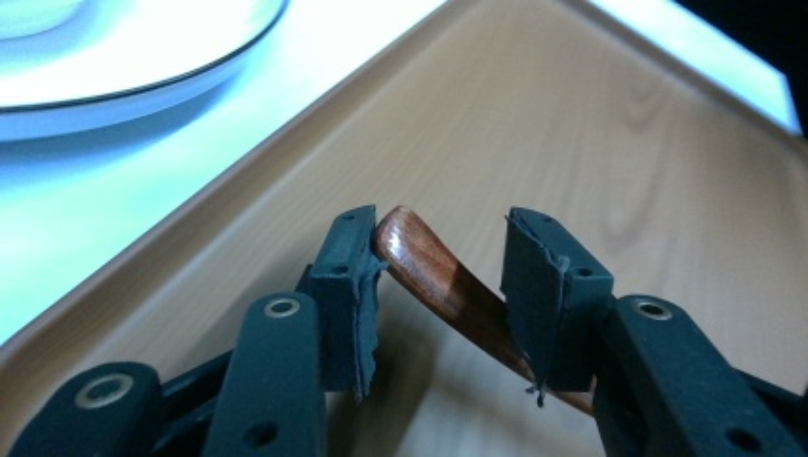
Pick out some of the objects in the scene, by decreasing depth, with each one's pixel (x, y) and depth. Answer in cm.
- wooden tray: [484, 109], 19.0 cm
- white plate: [113, 61], 12.5 cm

